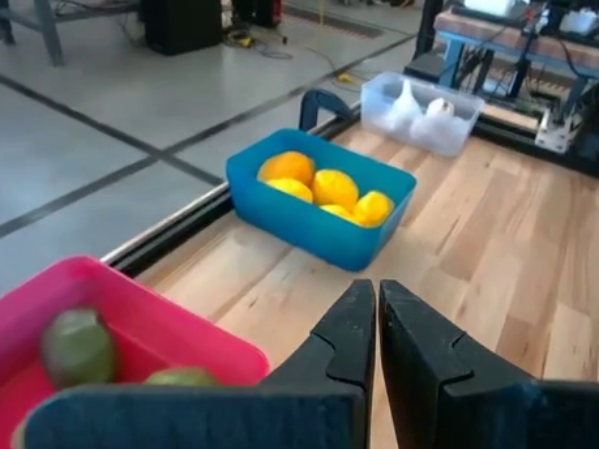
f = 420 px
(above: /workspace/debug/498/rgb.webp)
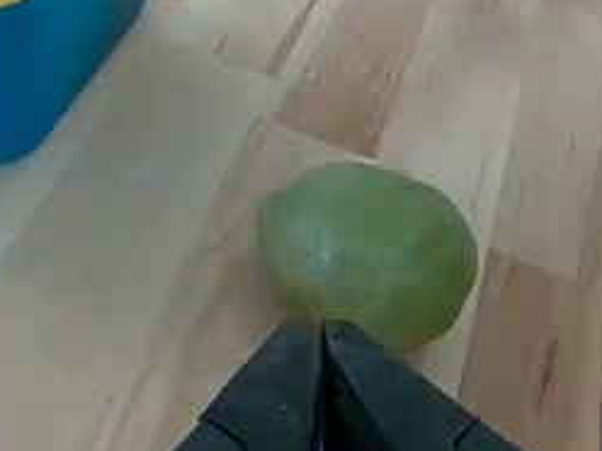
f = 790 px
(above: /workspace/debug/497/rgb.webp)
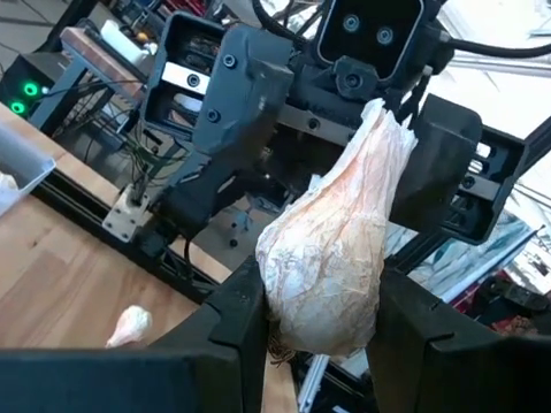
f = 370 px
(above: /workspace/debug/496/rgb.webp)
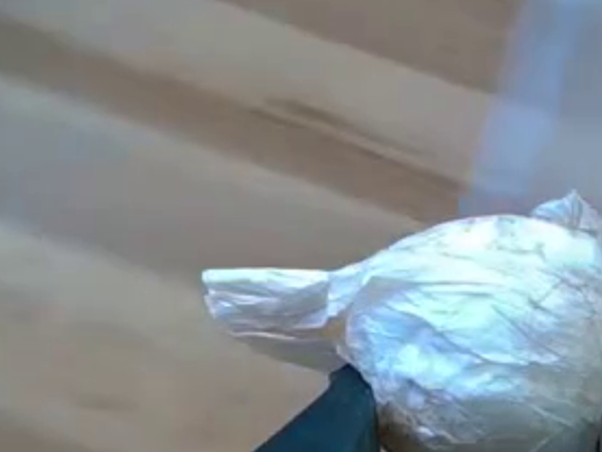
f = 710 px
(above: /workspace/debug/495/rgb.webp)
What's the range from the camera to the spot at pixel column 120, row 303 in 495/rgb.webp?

0.23 metres.

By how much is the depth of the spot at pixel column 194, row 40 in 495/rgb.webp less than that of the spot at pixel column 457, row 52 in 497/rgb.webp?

0.09 metres.

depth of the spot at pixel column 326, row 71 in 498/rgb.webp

3.50 metres.

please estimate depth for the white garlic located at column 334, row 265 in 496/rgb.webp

0.08 metres.

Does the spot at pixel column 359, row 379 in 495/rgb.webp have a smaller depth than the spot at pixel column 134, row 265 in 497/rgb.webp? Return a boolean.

True

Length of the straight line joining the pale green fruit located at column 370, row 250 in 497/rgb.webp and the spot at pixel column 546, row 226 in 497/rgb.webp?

0.10 metres.

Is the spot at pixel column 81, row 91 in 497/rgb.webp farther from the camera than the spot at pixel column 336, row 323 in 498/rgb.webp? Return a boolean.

True

